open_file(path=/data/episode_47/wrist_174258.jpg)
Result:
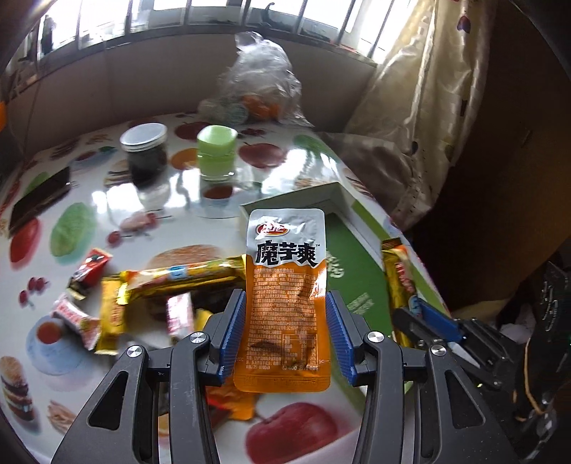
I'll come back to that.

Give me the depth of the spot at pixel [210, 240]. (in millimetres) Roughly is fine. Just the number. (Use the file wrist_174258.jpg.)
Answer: 230
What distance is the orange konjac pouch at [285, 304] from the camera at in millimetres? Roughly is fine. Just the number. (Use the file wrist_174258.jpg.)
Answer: 121
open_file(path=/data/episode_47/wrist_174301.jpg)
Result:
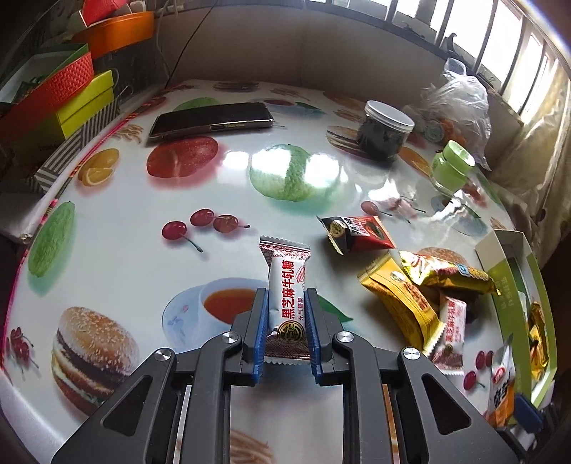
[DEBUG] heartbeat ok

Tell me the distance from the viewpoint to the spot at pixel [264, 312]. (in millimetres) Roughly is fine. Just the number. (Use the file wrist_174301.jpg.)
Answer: 99
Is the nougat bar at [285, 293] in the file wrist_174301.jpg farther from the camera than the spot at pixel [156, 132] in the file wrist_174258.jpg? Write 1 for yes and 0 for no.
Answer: 0
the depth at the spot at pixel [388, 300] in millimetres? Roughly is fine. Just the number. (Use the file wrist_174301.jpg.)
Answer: 135
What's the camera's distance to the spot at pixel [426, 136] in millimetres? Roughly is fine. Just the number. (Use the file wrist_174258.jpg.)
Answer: 465
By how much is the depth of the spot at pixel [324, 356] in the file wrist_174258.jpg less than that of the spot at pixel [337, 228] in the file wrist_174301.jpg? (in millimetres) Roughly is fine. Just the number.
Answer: 47
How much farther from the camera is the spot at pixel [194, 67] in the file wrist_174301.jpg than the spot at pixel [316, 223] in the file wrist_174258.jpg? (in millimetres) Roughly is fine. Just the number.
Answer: 197
